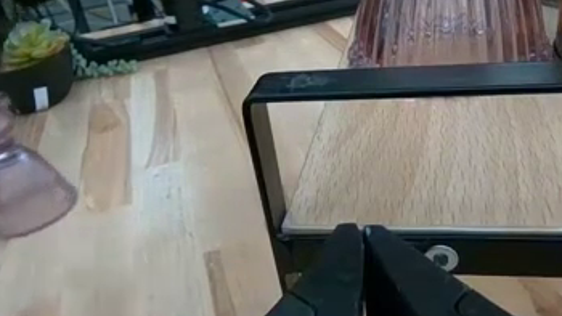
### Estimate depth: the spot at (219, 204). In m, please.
0.386 m

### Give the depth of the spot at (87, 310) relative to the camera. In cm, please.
31.4 cm

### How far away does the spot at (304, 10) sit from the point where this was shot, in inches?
28.9 in

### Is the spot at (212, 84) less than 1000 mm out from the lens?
yep

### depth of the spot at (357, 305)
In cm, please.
7.1 cm

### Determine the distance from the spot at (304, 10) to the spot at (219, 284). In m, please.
0.511 m

